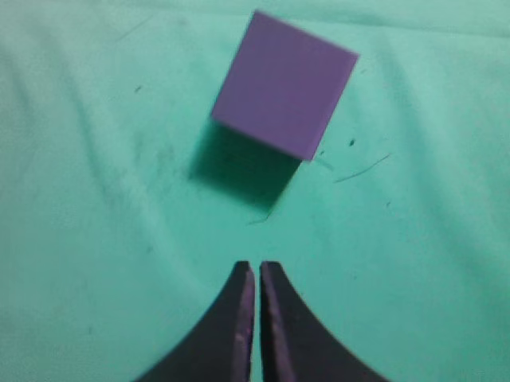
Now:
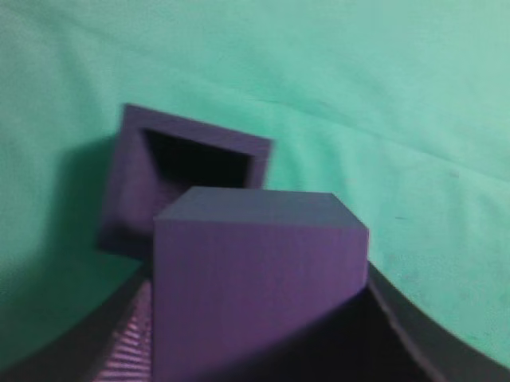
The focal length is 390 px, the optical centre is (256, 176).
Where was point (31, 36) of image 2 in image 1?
out of view
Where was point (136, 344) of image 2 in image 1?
on the gripper
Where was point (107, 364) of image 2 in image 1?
on the gripper
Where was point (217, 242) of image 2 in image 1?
moved
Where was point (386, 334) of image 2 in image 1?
on the gripper
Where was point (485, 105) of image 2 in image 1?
out of view
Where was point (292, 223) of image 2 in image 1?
moved
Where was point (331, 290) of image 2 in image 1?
moved
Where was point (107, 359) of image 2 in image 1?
on the gripper
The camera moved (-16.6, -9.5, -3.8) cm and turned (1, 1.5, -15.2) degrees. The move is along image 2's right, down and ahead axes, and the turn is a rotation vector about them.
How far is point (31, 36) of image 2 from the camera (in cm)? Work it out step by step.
Same point in image 1: out of view, so can't triangulate
Estimated depth ≈ 28.8 cm
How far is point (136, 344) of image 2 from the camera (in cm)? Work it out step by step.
Same point in image 1: it moves with the camera, so can't triangulate
Estimated depth ≈ 9.0 cm
